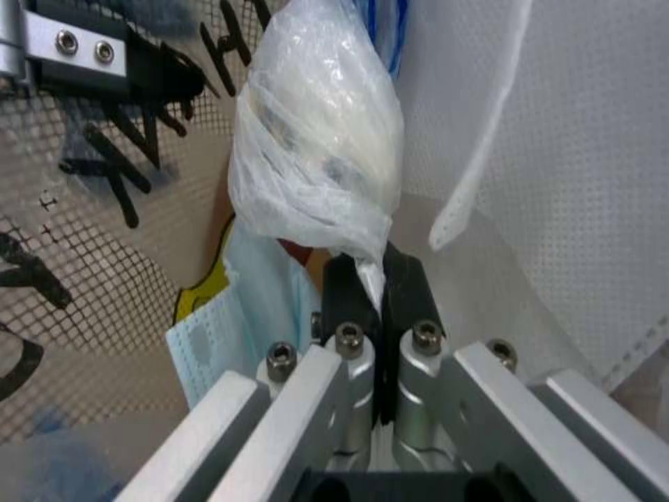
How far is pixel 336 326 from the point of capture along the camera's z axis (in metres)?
0.093

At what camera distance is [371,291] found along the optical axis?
0.343ft

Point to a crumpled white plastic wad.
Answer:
(316, 153)

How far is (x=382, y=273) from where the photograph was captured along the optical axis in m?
0.107

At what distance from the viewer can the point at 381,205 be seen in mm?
112

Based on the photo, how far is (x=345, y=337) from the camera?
89mm

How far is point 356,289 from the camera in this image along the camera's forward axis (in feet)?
0.347
